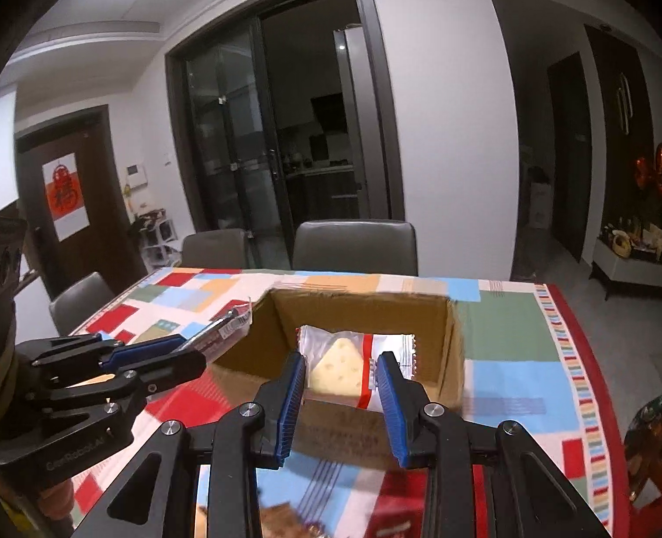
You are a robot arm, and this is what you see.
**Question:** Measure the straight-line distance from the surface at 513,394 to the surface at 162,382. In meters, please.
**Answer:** 0.404 m

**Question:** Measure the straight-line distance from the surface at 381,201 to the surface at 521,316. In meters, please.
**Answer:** 1.186 m

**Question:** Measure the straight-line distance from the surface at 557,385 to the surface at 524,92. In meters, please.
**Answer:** 3.671 m

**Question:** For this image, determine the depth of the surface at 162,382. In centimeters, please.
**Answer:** 10.7 cm

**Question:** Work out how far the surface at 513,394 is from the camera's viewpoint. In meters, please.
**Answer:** 0.286 m

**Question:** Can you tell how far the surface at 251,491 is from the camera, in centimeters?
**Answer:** 4.7 cm

